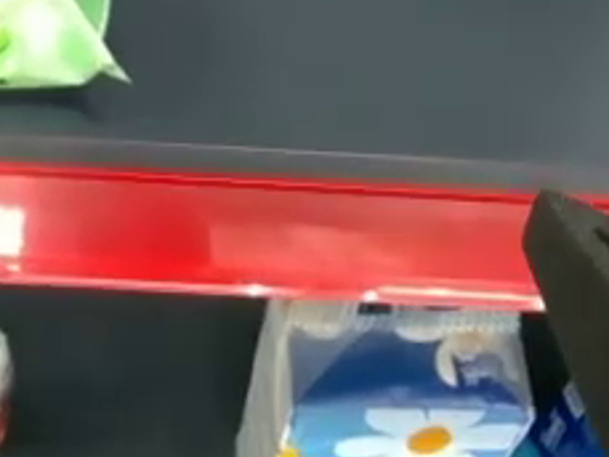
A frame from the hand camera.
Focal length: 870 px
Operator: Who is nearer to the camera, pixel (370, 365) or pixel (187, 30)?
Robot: pixel (187, 30)
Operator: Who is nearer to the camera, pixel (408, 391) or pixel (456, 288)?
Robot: pixel (456, 288)
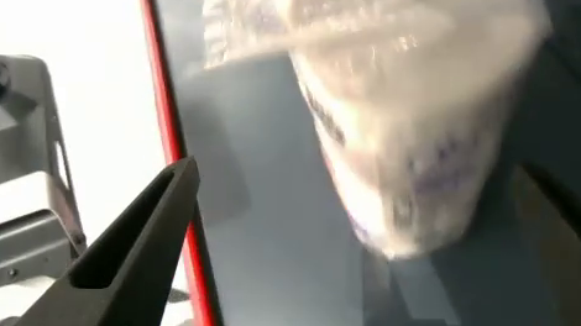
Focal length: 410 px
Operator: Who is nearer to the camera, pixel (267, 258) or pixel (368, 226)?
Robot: pixel (368, 226)
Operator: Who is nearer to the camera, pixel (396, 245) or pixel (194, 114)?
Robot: pixel (396, 245)
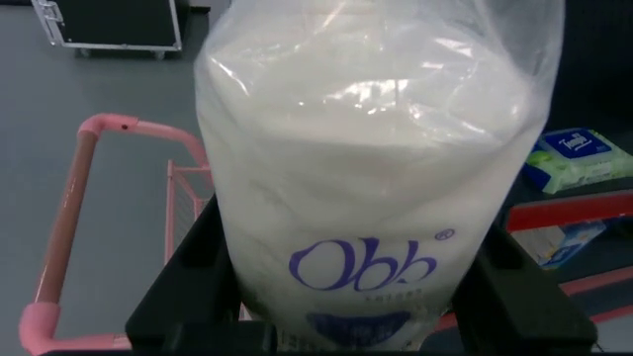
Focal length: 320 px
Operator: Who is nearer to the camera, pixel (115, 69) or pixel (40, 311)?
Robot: pixel (40, 311)
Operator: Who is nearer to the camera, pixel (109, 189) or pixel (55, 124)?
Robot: pixel (109, 189)
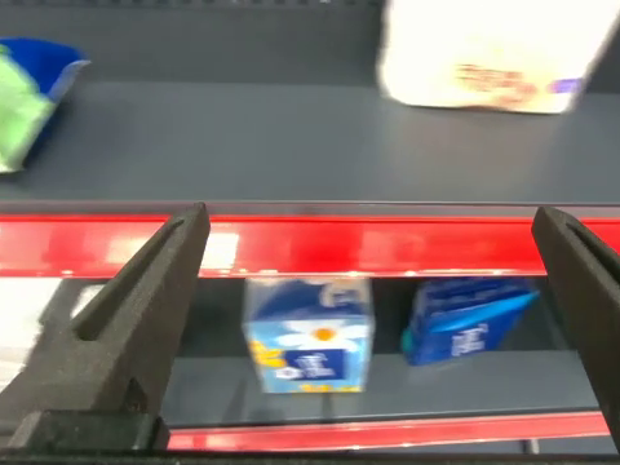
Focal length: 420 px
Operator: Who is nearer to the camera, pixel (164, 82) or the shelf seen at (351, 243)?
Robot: shelf seen at (351, 243)
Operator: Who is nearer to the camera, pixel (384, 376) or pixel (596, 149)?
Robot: pixel (596, 149)
